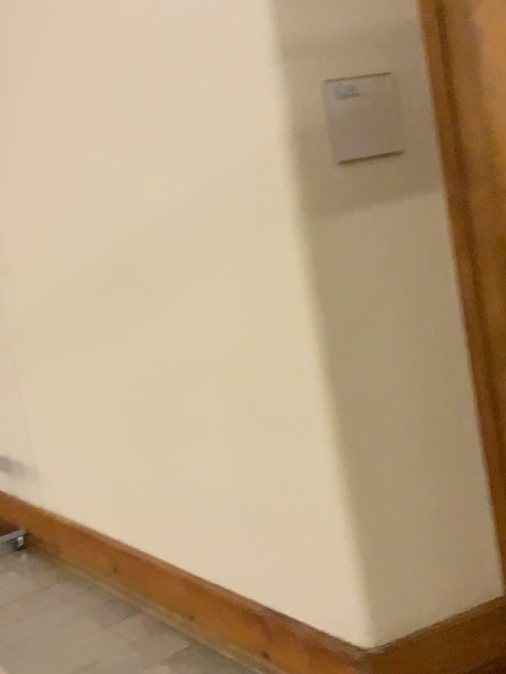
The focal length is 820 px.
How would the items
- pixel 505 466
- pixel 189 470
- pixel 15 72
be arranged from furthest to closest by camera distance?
pixel 15 72, pixel 189 470, pixel 505 466

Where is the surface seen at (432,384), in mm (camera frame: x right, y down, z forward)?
(503, 135, 2341)

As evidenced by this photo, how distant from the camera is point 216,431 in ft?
8.77

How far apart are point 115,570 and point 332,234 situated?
1.95 metres

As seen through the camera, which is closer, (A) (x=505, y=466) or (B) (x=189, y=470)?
(A) (x=505, y=466)

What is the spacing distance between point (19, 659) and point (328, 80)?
7.45 ft

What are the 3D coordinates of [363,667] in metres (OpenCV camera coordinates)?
(0.30, 0.90, 2.27)

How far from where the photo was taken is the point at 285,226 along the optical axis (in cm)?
218

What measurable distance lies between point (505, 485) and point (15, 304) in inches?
94.9

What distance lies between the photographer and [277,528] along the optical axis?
2.51 meters

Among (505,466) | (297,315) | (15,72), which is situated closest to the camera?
(297,315)

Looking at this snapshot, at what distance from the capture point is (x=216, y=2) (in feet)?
7.23

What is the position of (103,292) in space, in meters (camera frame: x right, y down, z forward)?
(-0.56, -0.17, 3.08)

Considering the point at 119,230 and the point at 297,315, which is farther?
the point at 119,230

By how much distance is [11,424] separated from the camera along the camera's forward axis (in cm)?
422

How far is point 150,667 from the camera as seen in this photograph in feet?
9.11

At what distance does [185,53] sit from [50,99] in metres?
0.95

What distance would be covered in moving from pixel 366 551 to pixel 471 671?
50 cm

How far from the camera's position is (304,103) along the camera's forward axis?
2127 mm

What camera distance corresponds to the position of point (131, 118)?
2.68 m

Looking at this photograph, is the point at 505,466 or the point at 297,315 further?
the point at 505,466

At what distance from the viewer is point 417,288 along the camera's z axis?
2302 millimetres

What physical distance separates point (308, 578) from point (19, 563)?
2.03 metres
